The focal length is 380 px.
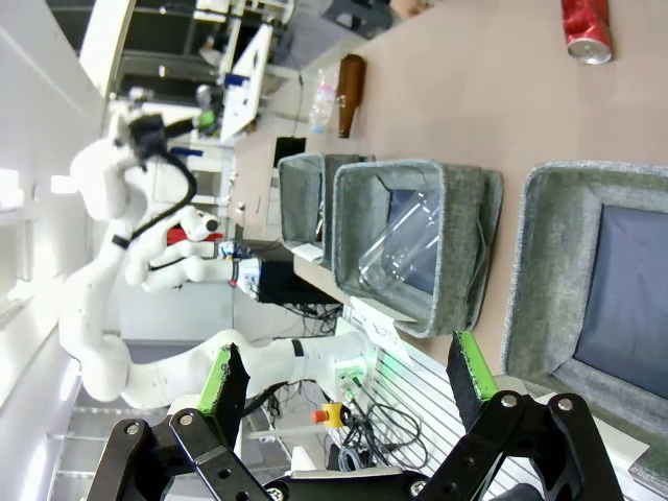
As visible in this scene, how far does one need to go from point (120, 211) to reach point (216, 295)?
4.652 metres

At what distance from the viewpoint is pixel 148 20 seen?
470.8cm

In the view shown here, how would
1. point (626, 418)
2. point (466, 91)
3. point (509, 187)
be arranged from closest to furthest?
point (626, 418)
point (509, 187)
point (466, 91)

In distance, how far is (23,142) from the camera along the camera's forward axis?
2.397 meters

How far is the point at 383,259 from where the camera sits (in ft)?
2.221

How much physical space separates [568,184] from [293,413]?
2.682 m

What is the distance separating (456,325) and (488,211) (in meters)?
0.152

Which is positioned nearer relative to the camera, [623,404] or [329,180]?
[623,404]

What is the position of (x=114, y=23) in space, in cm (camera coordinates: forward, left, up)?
(412.6, 322.8, 343.3)

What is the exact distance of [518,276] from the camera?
0.321m

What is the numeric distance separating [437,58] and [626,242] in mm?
429

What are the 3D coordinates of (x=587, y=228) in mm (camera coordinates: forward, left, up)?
(320, -252, 30)

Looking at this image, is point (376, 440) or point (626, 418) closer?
point (626, 418)

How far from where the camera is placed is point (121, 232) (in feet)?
2.401

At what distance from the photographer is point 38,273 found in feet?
9.496

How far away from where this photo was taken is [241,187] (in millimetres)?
2775

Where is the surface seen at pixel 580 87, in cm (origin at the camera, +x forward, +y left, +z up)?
(32.9, -27.4, 19.0)

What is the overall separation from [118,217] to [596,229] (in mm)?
831

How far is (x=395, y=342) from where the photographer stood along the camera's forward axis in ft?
1.826

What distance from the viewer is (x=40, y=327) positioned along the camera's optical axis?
9.385 feet

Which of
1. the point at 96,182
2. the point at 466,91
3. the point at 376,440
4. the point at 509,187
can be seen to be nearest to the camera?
the point at 509,187

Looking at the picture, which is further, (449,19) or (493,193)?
(449,19)

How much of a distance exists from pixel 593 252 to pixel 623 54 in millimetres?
217
